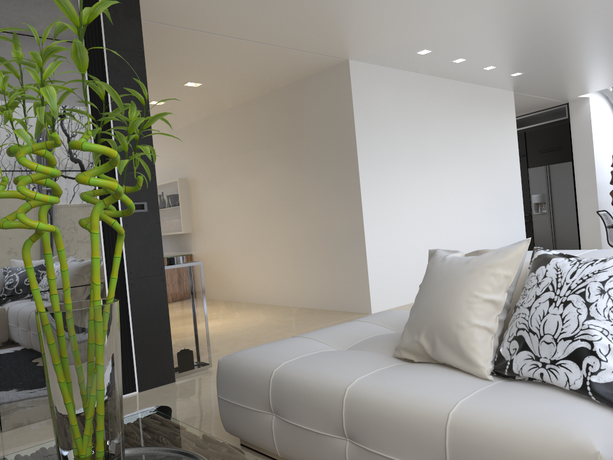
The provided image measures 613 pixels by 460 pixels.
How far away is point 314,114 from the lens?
6.52 metres

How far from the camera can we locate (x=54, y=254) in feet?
11.4

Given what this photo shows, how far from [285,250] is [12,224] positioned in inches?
233

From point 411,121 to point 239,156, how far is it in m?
2.55

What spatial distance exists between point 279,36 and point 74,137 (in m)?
2.34

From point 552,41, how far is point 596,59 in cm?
145

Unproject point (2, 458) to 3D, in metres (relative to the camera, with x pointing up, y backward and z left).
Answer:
(-0.75, -1.73, 0.99)

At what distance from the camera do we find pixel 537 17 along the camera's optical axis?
5215mm

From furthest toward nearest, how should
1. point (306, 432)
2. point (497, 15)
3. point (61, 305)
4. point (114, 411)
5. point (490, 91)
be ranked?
1. point (490, 91)
2. point (497, 15)
3. point (306, 432)
4. point (61, 305)
5. point (114, 411)

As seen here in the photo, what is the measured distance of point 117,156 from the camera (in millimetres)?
1287

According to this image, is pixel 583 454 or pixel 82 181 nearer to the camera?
pixel 82 181

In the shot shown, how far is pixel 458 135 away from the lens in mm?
7423

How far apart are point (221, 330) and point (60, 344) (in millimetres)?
4695

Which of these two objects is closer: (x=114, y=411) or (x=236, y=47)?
(x=114, y=411)

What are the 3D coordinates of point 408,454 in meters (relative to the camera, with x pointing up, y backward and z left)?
(-0.75, -1.78, -0.34)

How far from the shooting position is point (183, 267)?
4.13 m

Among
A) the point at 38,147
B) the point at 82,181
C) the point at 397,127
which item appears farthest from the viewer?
the point at 397,127

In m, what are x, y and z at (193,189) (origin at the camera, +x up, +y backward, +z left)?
(0.67, -8.84, 1.88)

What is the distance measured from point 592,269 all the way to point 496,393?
520 mm

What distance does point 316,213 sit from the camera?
21.8 ft

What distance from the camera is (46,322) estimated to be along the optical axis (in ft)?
4.23

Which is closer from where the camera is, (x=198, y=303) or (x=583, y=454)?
(x=583, y=454)

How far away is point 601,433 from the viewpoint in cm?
143
